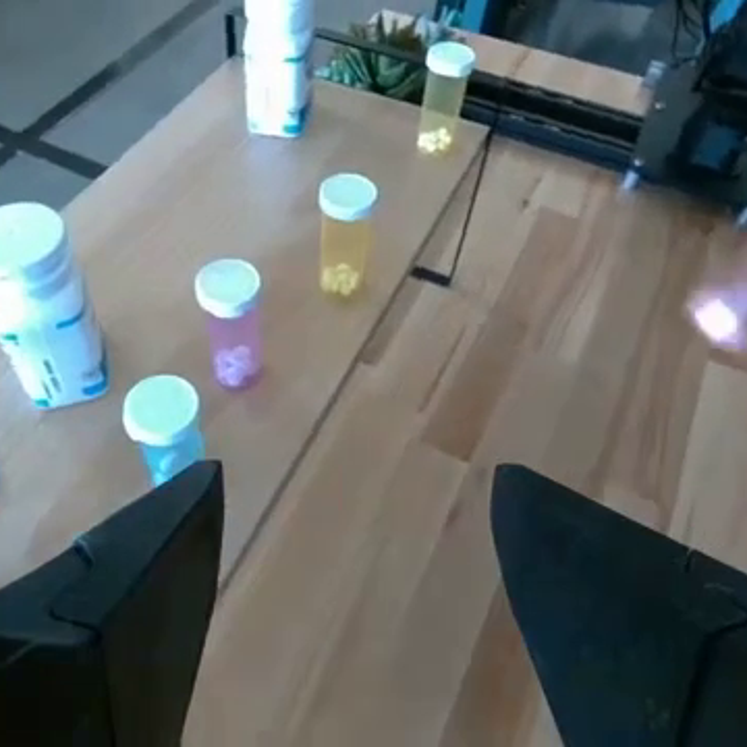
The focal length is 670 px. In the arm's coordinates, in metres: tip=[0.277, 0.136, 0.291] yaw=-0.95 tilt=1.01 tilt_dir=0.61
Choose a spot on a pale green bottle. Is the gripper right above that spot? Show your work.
Pale green bottle: pixel (443, 104)
Where the gripper would land: below the image
Offset right in the image ≈ 0.071 m
Offset up in the image ≈ 0.322 m
Image right, in the arm's axes = (cos(yaw), sin(yaw)) = (cos(-0.95), sin(-0.95)) = (0.582, -0.813)
Image up, in the arm's axes = (-sin(yaw), cos(yaw)) = (0.813, 0.582)
Move = offset right × image right + offset up × image up = 0.071 × (0.582, -0.813) + 0.322 × (0.813, 0.582) = (0.303, 0.130) m
Goal = tip + move = (0.277, 0.136) + (0.303, 0.130) = (0.580, 0.266) m
Distance to move = √(0.303² + 0.130²) = 0.330 m
Lined up (within 0.02 m)? 0.330 ≥ 0.02, so no
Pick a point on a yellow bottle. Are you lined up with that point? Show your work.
Yellow bottle: pixel (347, 235)
Where the gripper would land: below the image
Offset right in the image ≈ 0.009 m
Offset up in the image ≈ 0.199 m
Image right, in the arm's axes = (cos(yaw), sin(yaw)) = (cos(-0.95), sin(-0.95)) = (0.582, -0.813)
Image up, in the arm's axes = (-sin(yaw), cos(yaw)) = (0.813, 0.582)
Move = offset right × image right + offset up × image up = 0.009 × (0.582, -0.813) + 0.199 × (0.813, 0.582) = (0.167, 0.109) m
Goal = tip + move = (0.277, 0.136) + (0.167, 0.109) = (0.444, 0.245) m
Distance to move = √(0.167² + 0.109²) = 0.199 m
Lined up (within 0.02 m)? 0.199 ≥ 0.02, so no
